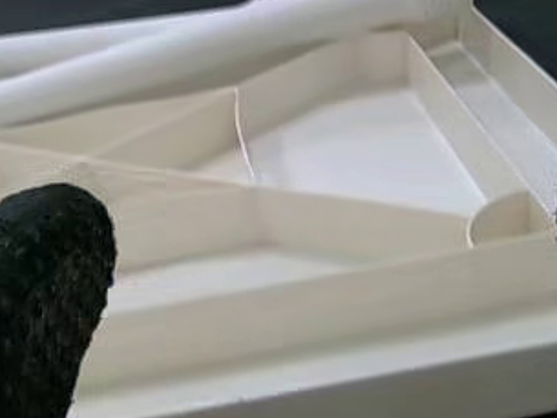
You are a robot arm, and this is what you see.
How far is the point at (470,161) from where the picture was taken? ~13.7 inches
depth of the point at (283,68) ~16.9 inches
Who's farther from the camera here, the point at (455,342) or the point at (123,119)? The point at (123,119)
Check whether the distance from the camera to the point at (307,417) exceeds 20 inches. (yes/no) No
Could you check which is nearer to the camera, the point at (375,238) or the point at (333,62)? The point at (375,238)
